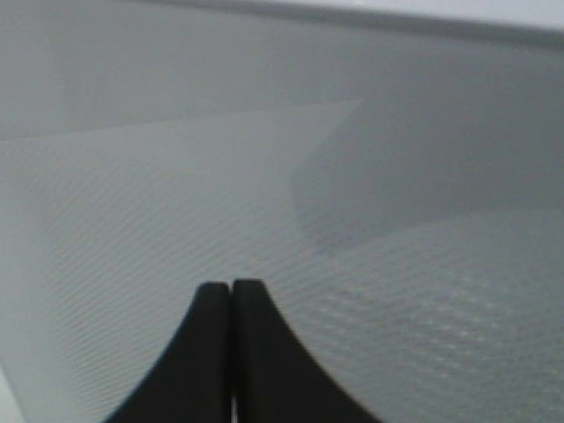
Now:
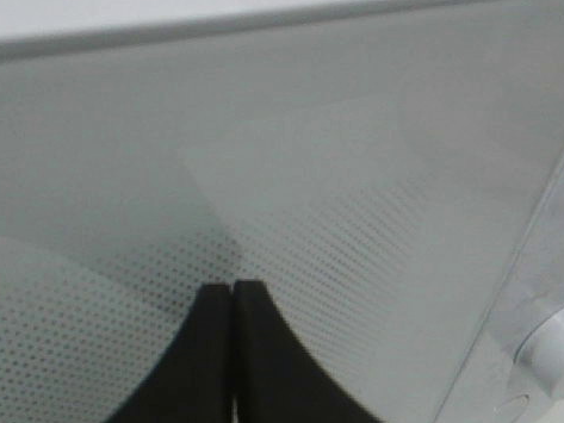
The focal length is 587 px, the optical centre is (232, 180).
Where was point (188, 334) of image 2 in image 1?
on the gripper
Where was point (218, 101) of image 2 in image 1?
out of view
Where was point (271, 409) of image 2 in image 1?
on the gripper
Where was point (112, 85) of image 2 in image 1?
out of view
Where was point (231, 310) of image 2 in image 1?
on the gripper
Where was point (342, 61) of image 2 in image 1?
out of view
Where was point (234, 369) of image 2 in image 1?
on the gripper
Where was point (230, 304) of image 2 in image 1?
on the gripper
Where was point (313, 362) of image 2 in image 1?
on the gripper
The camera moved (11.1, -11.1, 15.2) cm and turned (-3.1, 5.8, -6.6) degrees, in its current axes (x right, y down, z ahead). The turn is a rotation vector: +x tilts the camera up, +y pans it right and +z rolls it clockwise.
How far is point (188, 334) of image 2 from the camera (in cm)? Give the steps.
Match in image 1: it moves with the camera, so can't triangulate
Depth by eye ≈ 9.5 cm
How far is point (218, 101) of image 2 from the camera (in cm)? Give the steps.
Match in image 1: out of view, so can't triangulate
Depth by eye ≈ 10.5 cm
